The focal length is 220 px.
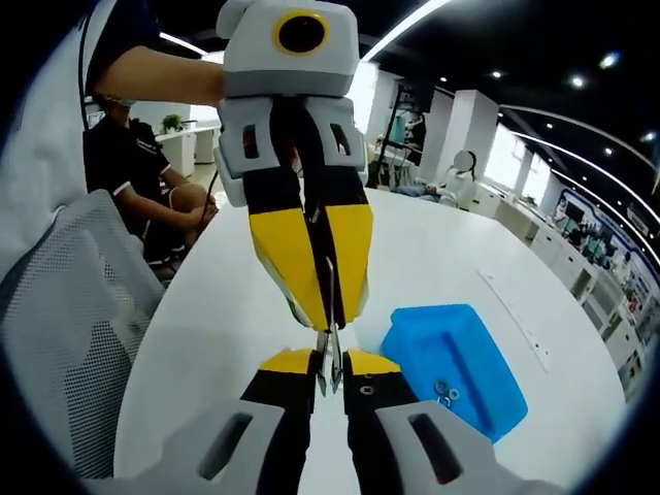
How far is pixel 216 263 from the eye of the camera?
0.286 metres

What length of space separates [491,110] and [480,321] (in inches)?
186.95

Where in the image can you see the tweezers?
(335, 356)

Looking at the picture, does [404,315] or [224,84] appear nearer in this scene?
[224,84]

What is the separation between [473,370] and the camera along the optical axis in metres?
0.192

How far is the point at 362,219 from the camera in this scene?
0.087 meters

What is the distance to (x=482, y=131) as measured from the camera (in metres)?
2.948

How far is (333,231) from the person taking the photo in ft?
0.273

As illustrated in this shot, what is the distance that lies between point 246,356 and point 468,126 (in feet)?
14.726

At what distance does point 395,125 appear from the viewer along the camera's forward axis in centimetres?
163.2

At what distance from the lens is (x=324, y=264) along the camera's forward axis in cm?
8.5

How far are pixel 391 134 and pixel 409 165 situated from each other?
0.612 metres

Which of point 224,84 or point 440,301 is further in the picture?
point 440,301

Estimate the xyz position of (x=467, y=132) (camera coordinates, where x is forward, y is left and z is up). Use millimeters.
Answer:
(2990, -2507, 2208)

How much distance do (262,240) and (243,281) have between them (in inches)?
8.75

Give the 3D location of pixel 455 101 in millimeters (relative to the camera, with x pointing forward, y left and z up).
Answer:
(3119, -2528, 3082)

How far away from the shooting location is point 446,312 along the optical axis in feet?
0.743

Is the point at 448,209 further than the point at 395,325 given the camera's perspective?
Yes
